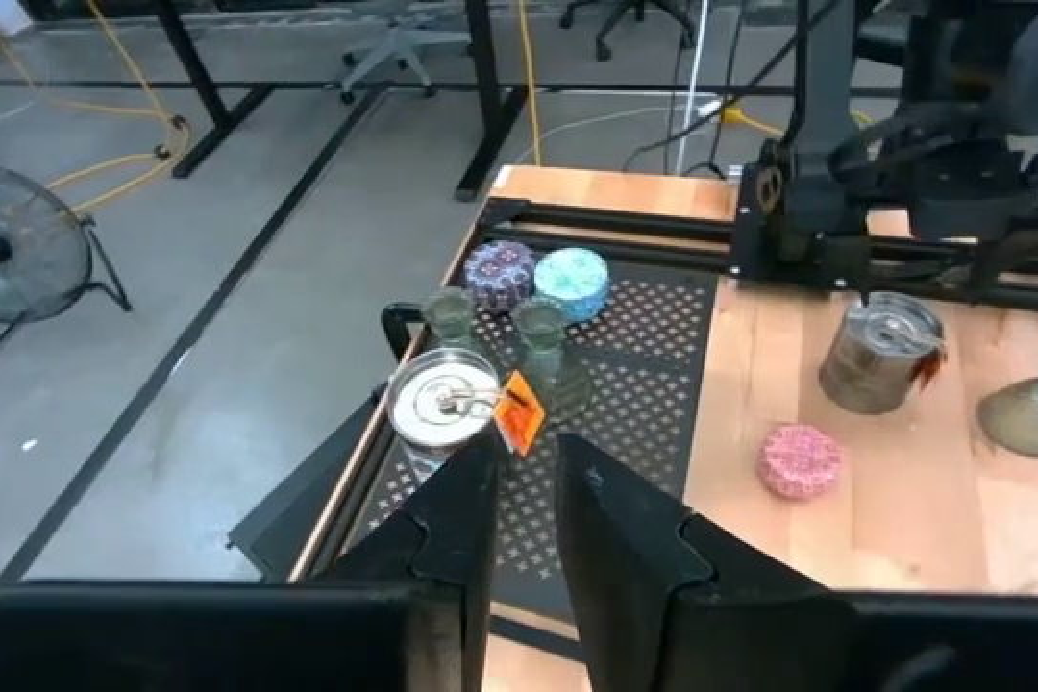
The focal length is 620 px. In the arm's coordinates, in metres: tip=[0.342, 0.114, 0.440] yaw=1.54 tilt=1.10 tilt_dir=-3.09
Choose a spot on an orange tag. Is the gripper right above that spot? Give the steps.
Orange tag: at (518, 412)
Going straight down, the gripper lands: below the image
Offset right in the image ≈ -0.012 m
Offset up in the image ≈ 0.188 m
Image right, in the arm's axes = (cos(yaw), sin(yaw)) = (cos(1.54), sin(1.54)) = (0.031, 1.000)
Image up, in the arm's axes = (-sin(yaw), cos(yaw)) = (-1.000, 0.031)
Move = offset right × image right + offset up × image up = -0.012 × (0.031, 1.000) + 0.188 × (-1.000, 0.031) = (-0.188, -0.006) m
Target = tip + move = (0.342, 0.114) + (-0.188, -0.006) = (0.154, 0.108) m
Length of the move = √((-0.188)² + (-0.006)²) = 0.188 m
Lined up (within 0.02 m)? 0.188 ≥ 0.02, so no
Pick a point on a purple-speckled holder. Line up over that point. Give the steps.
Purple-speckled holder: at (500, 266)
Going straight down, the gripper lands: below the image
Offset right in the image ≈ -0.019 m
Offset up in the image ≈ 0.365 m
Image right, in the arm's axes = (cos(yaw), sin(yaw)) = (cos(1.54), sin(1.54)) = (0.031, 1.000)
Image up, in the arm's axes = (-sin(yaw), cos(yaw)) = (-1.000, 0.031)
Move = offset right × image right + offset up × image up = -0.019 × (0.031, 1.000) + 0.365 × (-1.000, 0.031) = (-0.366, -0.008) m
Target = tip + move = (0.342, 0.114) + (-0.366, -0.008) = (-0.024, 0.106) m
Length of the move = √((-0.366)² + (-0.008)²) = 0.366 m
Lined up already (within 0.02 m)? 0.366 ≥ 0.02, so no
